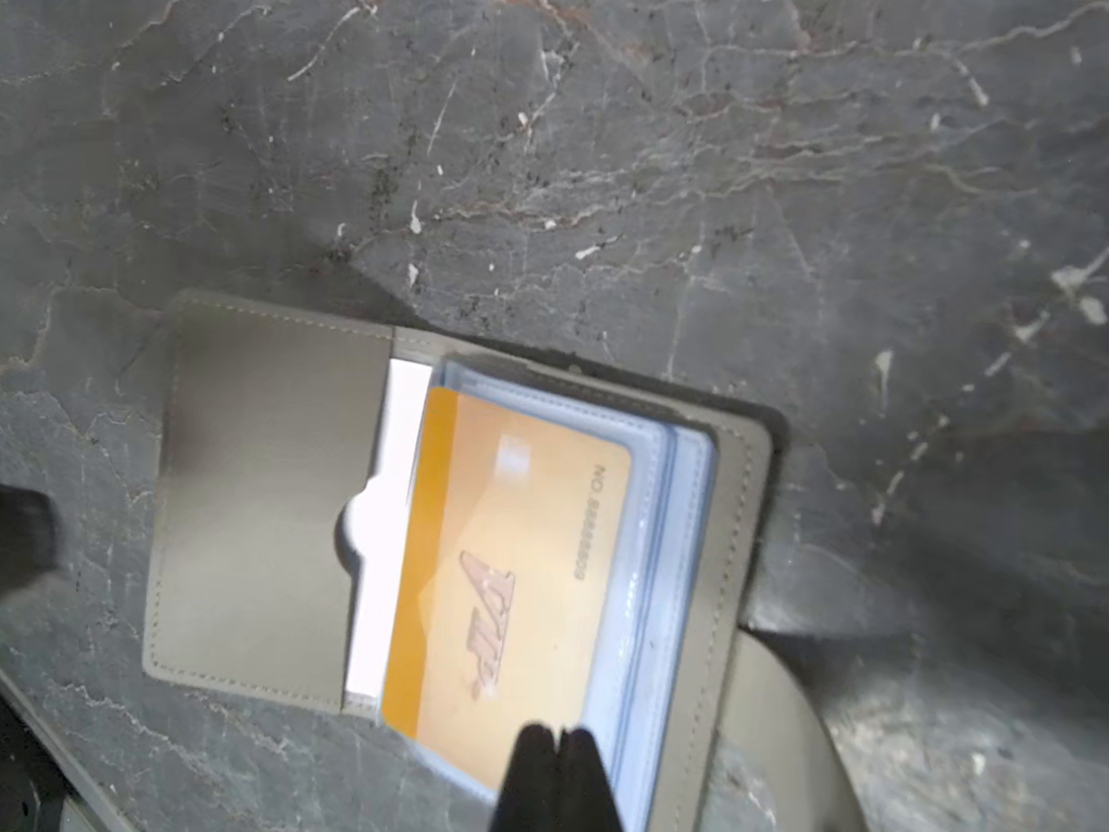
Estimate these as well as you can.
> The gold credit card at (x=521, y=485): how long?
85 mm or so.
